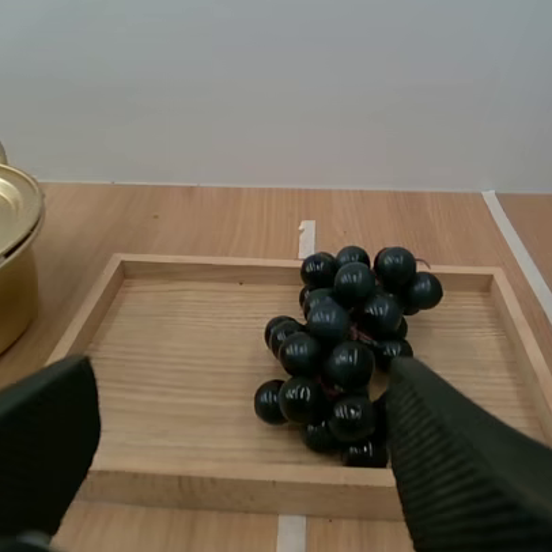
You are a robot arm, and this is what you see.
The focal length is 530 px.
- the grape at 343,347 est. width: 1.9 centimetres
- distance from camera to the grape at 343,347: 23.3 centimetres
